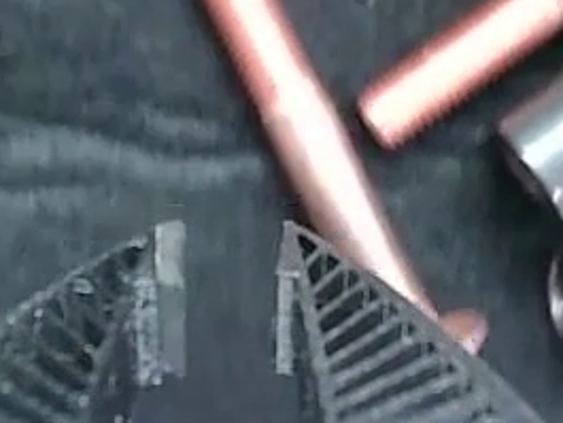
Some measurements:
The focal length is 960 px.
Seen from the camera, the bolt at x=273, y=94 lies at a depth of 0.125 m.
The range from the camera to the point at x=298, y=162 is 0.126 m.
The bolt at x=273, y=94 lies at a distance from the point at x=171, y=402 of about 0.047 m.
